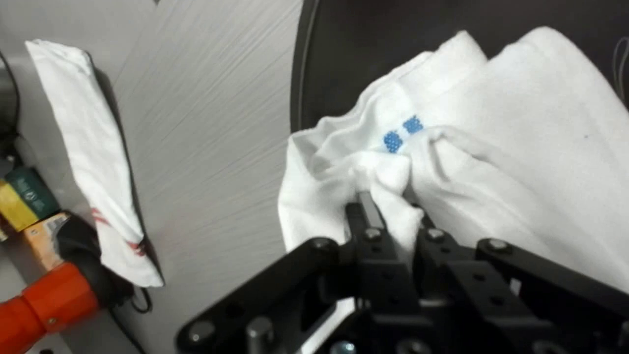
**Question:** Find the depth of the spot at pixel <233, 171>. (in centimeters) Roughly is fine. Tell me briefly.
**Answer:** The spot at pixel <233, 171> lies at roughly 32 cm from the camera.

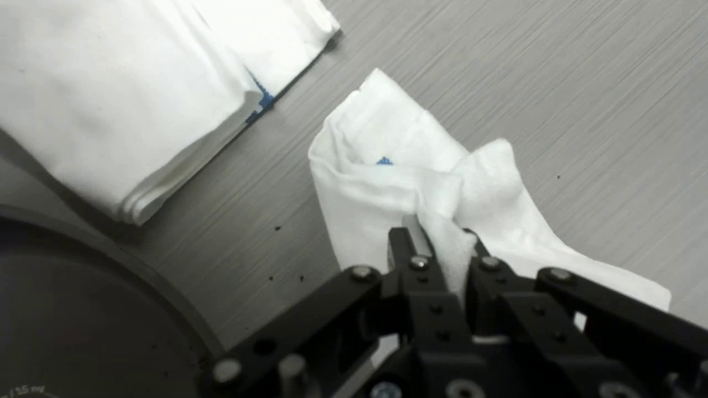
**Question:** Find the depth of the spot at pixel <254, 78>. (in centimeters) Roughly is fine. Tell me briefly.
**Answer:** The spot at pixel <254, 78> lies at roughly 25 cm from the camera.

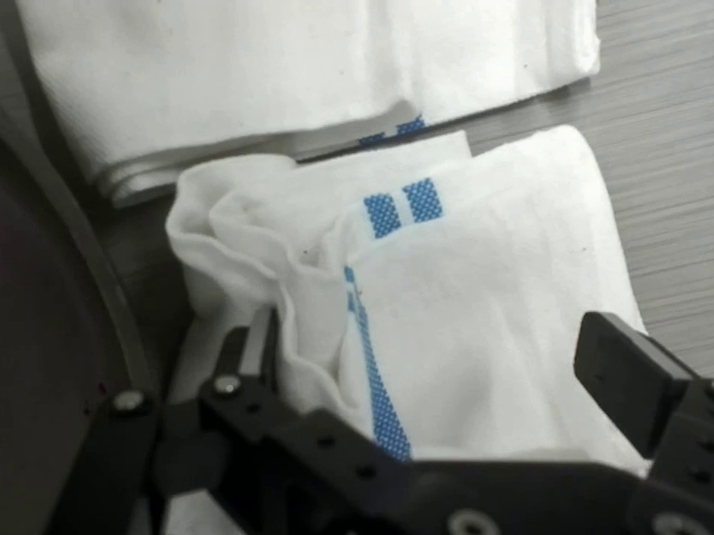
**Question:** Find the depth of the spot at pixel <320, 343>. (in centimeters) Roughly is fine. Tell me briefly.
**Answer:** The spot at pixel <320, 343> lies at roughly 16 cm from the camera.

